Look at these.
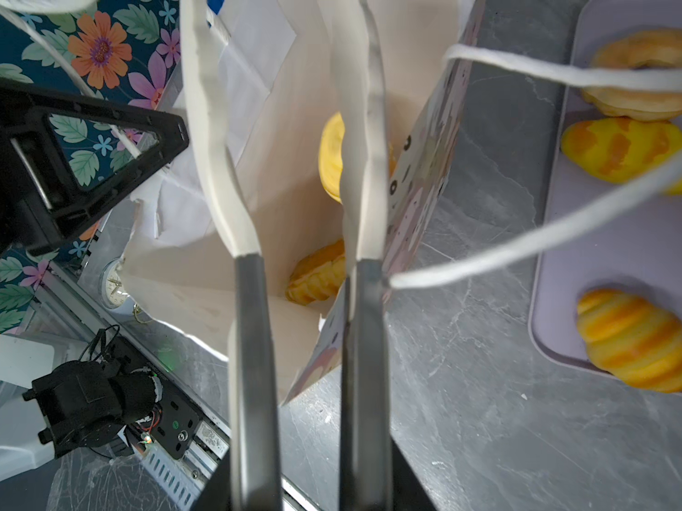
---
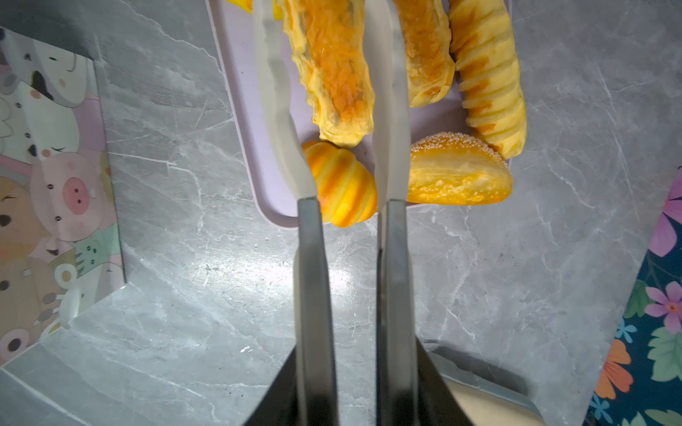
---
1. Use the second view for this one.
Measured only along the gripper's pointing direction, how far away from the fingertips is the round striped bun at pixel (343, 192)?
12.3 cm
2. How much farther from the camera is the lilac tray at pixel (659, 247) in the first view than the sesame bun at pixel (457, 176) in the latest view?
10.1 cm
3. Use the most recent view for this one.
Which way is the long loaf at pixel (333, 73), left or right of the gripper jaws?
left
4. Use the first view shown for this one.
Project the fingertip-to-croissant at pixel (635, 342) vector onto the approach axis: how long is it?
13.8 cm
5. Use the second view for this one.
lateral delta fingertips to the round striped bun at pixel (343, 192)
left 0.9 cm
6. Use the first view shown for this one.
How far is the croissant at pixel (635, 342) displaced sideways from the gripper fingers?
right 27.3 cm
